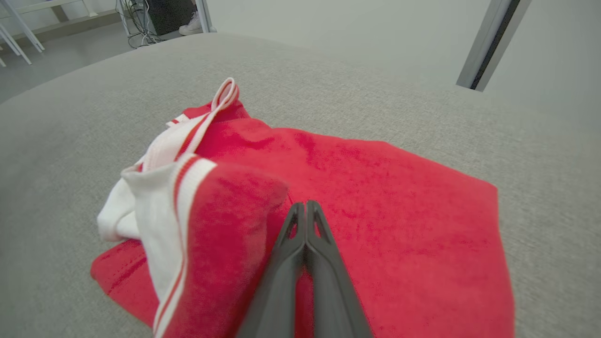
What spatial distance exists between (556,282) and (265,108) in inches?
10.21

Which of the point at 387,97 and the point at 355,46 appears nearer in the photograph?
the point at 387,97

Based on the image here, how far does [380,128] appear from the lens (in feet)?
0.717

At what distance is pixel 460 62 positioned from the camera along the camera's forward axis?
541mm

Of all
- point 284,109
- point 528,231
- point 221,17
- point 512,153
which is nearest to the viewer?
point 528,231

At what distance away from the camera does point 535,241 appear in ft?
0.431

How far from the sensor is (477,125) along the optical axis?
0.717 feet

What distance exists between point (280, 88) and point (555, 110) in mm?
616

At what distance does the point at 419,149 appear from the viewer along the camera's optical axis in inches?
7.58

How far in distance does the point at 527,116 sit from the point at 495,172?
0.128 metres

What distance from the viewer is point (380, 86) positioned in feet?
0.949

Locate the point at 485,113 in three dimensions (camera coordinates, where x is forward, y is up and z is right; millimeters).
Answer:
(236, 79, 192)

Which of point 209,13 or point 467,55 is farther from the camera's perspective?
point 209,13

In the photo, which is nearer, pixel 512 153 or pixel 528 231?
pixel 528 231

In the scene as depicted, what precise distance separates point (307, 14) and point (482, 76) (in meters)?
0.519

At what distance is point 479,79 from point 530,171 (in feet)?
1.702

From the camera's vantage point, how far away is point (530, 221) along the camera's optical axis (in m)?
0.141

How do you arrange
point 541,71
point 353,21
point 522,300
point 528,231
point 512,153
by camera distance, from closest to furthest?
point 522,300 < point 528,231 < point 512,153 < point 541,71 < point 353,21

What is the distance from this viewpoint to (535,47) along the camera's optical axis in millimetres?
443

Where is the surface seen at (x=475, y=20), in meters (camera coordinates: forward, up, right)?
(0.478, 0.362, 0.377)

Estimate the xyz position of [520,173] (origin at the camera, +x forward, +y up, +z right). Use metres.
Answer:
(0.170, 0.011, 0.167)

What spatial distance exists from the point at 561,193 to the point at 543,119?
0.128 meters

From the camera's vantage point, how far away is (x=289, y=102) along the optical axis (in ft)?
0.859
